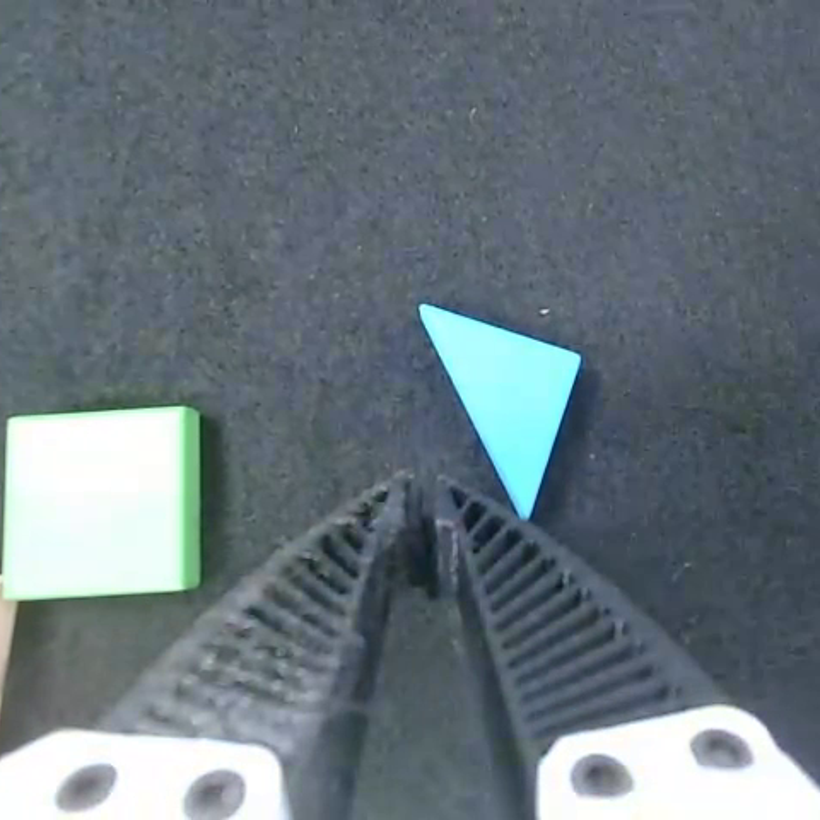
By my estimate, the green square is 6 inches from the camera.
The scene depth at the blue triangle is 6 inches.
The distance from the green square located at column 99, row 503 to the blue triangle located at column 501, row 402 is 3 inches.
